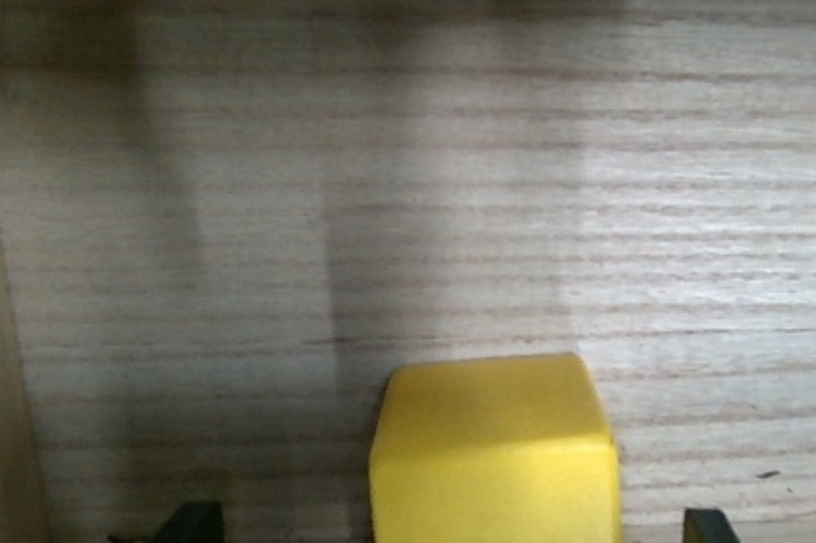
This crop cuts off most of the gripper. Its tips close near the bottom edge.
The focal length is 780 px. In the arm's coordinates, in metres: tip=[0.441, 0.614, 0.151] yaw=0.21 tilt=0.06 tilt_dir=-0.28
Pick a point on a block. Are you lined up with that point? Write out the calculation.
Block: at (497, 513)
Spot straight below the gripper: (460, 527)
Offset right in the image ≈ 0.008 m
Offset up in the image ≈ 0.008 m
Image right, in the arm's axes = (cos(yaw), sin(yaw)) = (cos(0.21), sin(0.21)) = (0.978, 0.208)
Image up, in the arm's axes = (-sin(yaw), cos(yaw)) = (-0.208, 0.978)
Move = offset right × image right + offset up × image up = 0.008 × (0.978, 0.208) + 0.008 × (-0.208, 0.978) = (0.006, 0.009) m
New position = tip + move = (0.441, 0.614) + (0.006, 0.009) = (0.447, 0.623) m
Distance to move = √(0.006² + 0.009²) = 0.011 m
Lined up (within 0.02 m)? 0.011 < 0.02, so yes
